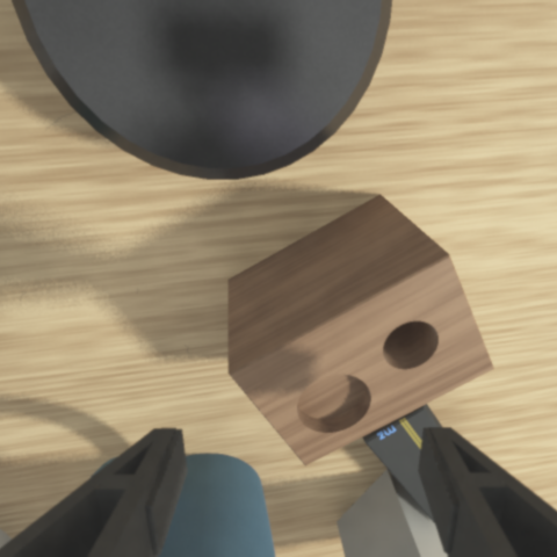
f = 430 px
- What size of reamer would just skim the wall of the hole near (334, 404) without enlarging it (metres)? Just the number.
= 0.022
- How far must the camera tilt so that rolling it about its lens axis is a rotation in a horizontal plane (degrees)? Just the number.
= 27
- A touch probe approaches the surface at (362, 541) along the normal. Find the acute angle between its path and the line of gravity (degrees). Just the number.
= 90
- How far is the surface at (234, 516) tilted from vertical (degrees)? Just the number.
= 5
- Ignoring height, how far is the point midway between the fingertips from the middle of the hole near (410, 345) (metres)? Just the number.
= 0.035
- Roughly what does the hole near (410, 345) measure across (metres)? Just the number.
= 0.016
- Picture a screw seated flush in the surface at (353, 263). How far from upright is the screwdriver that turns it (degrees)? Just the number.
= 90
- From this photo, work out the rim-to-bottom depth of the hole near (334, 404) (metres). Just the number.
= 0.006
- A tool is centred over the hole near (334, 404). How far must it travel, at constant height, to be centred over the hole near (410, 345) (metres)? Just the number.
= 0.028
